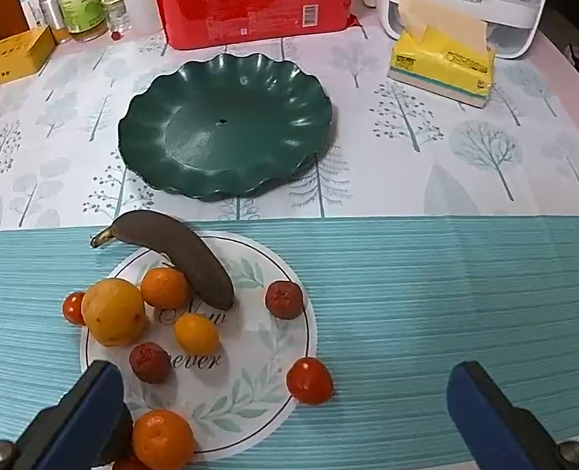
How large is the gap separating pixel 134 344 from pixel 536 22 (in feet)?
2.223

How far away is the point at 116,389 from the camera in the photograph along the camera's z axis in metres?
0.108

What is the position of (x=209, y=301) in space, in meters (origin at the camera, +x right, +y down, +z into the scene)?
(-0.065, 0.053, 0.324)

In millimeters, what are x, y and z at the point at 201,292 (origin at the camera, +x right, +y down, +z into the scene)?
(-71, 46, 325)

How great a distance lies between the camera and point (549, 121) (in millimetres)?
474

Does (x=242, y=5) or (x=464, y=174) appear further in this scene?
(x=242, y=5)

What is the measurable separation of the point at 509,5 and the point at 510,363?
19.15 inches

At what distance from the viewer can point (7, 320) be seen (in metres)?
0.331

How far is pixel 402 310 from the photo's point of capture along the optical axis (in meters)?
0.335

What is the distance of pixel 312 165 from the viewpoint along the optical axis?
42.7 cm

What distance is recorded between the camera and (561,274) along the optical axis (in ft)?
1.134

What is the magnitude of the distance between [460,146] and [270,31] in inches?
12.96

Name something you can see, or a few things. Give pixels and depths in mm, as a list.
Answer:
- printed mat (247,377): 306 mm

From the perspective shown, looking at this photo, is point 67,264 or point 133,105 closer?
point 67,264

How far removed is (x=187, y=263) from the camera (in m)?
0.332

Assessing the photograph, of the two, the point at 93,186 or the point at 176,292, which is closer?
the point at 176,292

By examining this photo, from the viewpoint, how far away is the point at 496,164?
0.426 metres

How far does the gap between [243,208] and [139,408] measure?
0.209 metres
